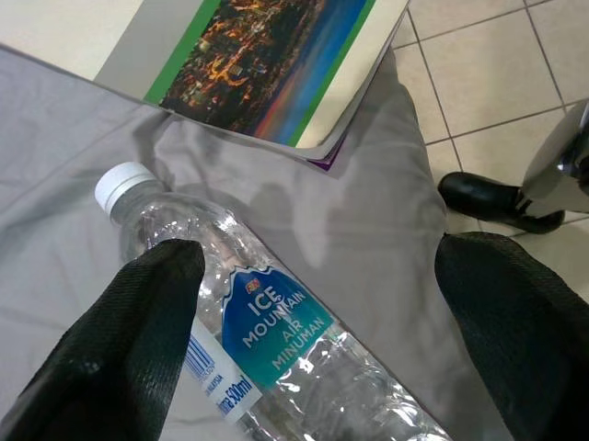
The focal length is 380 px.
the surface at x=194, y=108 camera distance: 18.8 centimeters.
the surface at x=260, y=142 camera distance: 17.6 centimeters.
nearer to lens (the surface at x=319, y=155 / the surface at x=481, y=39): The surface at x=319, y=155.
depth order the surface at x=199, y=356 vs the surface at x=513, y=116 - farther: The surface at x=513, y=116.
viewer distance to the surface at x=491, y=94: 68.4 centimeters.
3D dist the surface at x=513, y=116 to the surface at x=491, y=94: 5.7 centimeters.
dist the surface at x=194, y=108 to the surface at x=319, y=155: 7.0 centimeters.
